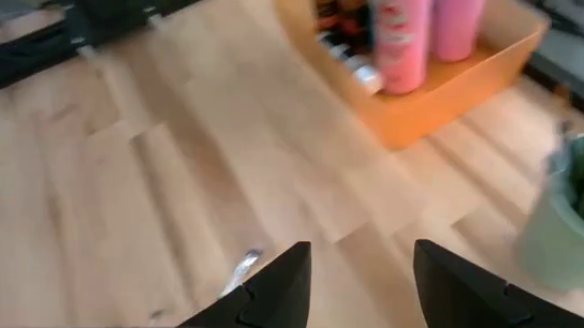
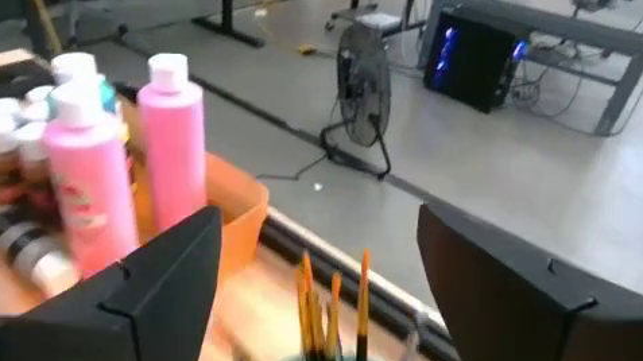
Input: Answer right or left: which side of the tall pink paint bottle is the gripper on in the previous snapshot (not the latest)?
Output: Left.
